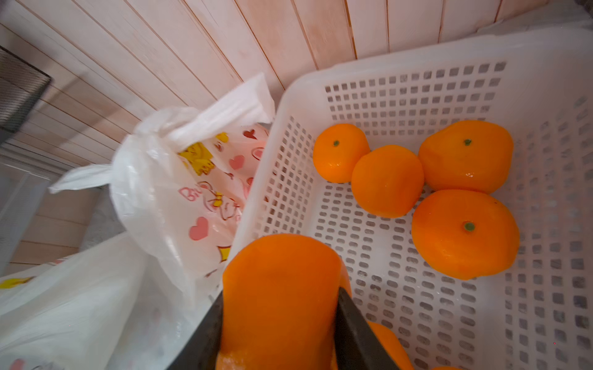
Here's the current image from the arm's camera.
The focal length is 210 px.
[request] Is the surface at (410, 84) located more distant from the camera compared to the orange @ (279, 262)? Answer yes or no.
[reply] Yes.
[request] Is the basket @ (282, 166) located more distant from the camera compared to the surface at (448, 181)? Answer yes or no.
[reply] Yes.
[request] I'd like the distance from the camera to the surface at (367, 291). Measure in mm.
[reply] 239mm.
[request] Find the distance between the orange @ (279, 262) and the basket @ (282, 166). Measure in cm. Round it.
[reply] 19cm.
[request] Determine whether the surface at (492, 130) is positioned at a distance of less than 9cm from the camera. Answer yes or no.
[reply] No.
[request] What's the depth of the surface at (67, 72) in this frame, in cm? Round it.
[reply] 39cm.
